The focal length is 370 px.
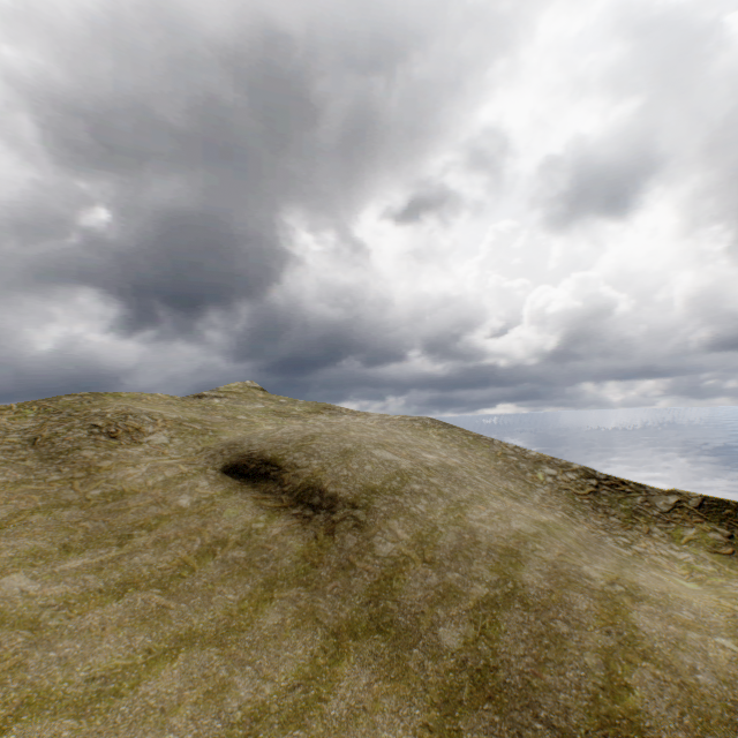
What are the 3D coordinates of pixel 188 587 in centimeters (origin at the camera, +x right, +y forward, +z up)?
(-565, 1156, -685)

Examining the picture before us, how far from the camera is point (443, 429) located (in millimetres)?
37062

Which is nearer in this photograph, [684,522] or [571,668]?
[571,668]

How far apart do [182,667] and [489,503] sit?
14786mm

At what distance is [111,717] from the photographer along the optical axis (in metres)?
7.31

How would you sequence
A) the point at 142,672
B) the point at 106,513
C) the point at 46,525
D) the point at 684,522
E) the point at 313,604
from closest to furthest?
the point at 142,672
the point at 313,604
the point at 46,525
the point at 106,513
the point at 684,522

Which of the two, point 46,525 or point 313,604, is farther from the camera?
point 46,525

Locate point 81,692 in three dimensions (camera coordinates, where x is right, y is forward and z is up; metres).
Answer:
(-5.99, 7.68, -6.74)

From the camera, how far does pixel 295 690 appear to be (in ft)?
28.5

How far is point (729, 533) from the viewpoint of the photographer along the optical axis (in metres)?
24.4

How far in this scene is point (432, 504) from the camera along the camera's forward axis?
55.5 ft

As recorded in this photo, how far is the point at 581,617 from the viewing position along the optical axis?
10758mm

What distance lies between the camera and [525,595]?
11344 mm

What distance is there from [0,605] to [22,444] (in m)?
14.5

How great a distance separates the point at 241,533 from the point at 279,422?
73.4ft

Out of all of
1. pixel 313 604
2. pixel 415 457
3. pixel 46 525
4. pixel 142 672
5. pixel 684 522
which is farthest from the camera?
pixel 684 522

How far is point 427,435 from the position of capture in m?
34.6

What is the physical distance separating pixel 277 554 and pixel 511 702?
27.1ft

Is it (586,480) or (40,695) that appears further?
(586,480)

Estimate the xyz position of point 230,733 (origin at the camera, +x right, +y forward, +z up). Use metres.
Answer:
(-2.84, 7.54, -7.45)

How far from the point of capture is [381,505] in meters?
15.8

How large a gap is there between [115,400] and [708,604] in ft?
116

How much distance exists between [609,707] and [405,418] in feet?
106
